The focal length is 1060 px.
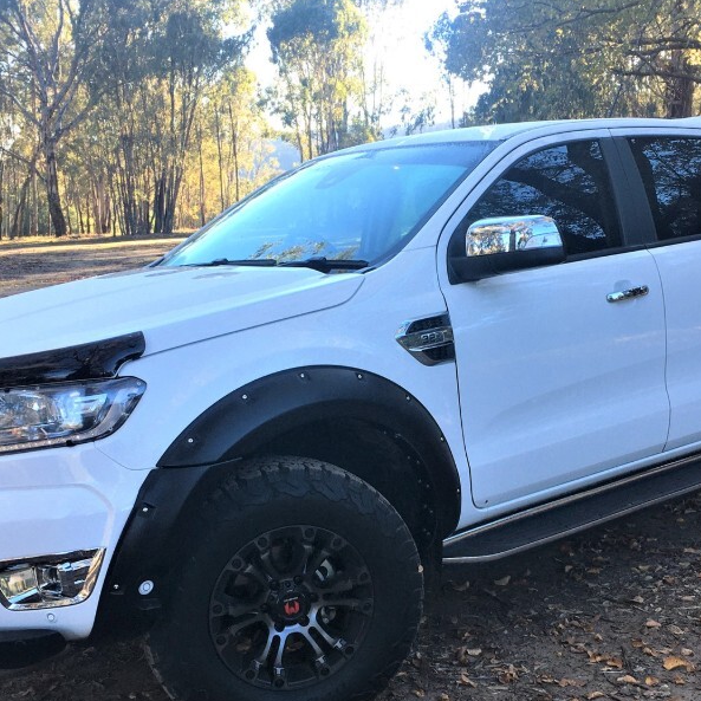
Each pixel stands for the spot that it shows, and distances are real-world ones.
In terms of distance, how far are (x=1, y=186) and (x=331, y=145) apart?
1746 cm

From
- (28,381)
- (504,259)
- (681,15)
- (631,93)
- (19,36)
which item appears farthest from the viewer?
(19,36)

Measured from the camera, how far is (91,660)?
3.96 meters

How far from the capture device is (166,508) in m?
2.94

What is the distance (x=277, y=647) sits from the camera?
3185 millimetres

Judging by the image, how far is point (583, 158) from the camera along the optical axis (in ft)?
14.0

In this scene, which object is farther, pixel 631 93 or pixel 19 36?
pixel 19 36

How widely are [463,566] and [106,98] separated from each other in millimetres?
33524

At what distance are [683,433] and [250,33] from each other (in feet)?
104

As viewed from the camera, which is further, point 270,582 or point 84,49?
point 84,49

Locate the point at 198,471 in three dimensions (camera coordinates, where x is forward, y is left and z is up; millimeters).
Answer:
(3005, 431, -342)

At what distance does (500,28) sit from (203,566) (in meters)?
16.3

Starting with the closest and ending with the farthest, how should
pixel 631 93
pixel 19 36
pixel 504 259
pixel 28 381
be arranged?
pixel 28 381
pixel 504 259
pixel 631 93
pixel 19 36

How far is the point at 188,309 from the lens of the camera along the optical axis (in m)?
3.24

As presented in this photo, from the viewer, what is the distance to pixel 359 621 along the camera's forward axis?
10.8 ft

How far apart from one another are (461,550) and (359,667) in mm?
556

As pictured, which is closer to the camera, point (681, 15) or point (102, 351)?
point (102, 351)

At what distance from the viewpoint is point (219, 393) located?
3.11 meters

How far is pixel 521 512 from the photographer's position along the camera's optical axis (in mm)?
3877

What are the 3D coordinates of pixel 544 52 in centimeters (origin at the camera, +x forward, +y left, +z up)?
(1718, -310, 474)

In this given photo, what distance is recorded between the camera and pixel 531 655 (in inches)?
151

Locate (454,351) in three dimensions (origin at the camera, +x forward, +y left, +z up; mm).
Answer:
(3581, -351, -5)

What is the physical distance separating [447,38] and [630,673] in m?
18.8
